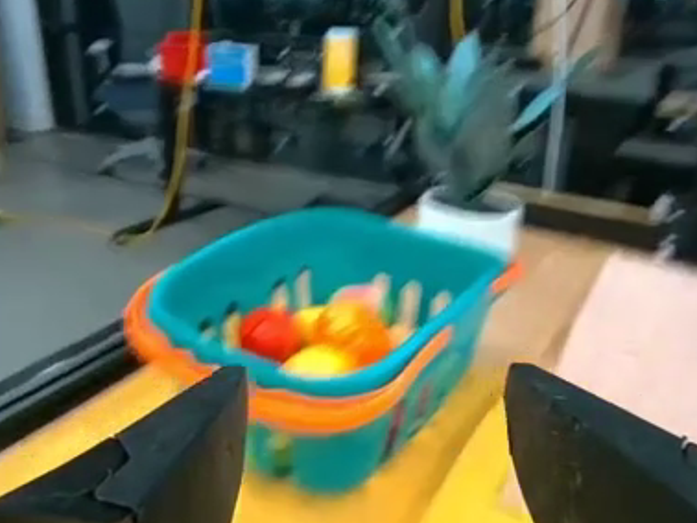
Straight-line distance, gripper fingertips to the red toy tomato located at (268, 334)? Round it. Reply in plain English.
Straight-line range from the fingertips to the red toy tomato located at (268, 334): 28 centimetres.
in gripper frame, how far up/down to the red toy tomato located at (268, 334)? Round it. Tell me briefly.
It's 10 centimetres down in the gripper's frame.
